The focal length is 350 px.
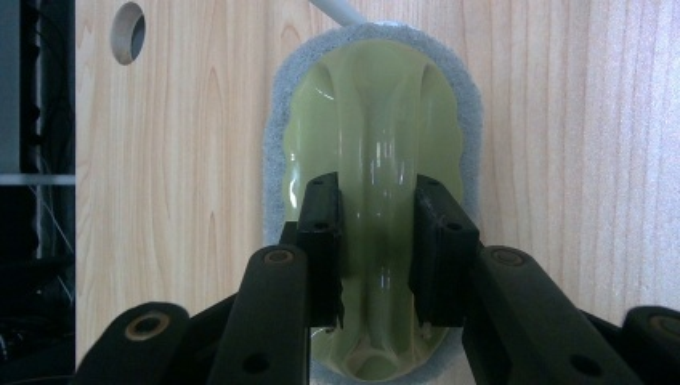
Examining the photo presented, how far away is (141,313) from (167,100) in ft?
0.775

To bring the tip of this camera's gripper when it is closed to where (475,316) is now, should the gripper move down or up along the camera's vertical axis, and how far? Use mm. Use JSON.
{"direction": "down", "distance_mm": 18}

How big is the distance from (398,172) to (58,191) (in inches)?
77.00

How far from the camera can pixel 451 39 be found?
0.519 ft

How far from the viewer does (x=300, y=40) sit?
198mm

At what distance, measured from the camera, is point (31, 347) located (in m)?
1.231

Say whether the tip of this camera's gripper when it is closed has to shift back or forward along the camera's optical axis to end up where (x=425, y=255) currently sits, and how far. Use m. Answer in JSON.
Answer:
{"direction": "back", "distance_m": 0.031}

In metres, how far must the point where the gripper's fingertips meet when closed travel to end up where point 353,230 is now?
0.021

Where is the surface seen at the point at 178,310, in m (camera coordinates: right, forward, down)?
(-0.029, 0.063, 0.021)

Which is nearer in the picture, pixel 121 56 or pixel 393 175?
pixel 393 175

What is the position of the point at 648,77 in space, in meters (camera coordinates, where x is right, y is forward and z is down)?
(0.112, 0.125, -0.042)

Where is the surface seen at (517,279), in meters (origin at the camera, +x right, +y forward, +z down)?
(0.034, 0.066, 0.017)

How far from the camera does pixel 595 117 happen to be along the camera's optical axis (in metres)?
0.133

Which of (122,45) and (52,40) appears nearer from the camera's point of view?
(122,45)

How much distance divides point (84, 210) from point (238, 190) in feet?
0.659

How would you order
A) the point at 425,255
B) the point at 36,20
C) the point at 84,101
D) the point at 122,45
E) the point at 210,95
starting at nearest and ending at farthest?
the point at 425,255, the point at 210,95, the point at 122,45, the point at 84,101, the point at 36,20

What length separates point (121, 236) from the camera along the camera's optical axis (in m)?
0.294

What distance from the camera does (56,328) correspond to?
55.36 inches

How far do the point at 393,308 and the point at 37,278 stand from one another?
1.835 meters

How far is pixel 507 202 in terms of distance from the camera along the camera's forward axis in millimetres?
149

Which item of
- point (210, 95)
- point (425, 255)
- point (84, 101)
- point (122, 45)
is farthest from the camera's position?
point (84, 101)

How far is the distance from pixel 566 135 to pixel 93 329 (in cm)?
40.1

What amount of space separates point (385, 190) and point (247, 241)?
0.151 metres

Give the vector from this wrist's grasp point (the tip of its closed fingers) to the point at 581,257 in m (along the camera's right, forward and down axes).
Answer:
(0.086, 0.023, 0.018)

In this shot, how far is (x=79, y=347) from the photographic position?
0.340 metres

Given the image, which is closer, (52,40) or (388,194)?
(388,194)

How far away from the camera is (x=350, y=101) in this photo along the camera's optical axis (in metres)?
0.095
